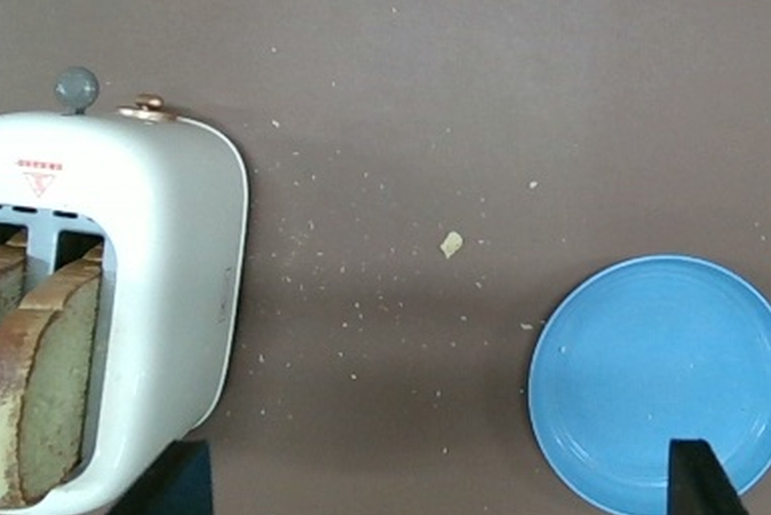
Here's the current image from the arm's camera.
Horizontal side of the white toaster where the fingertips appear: right
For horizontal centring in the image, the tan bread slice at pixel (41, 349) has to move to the right.
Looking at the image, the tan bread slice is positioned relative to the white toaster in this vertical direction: down.
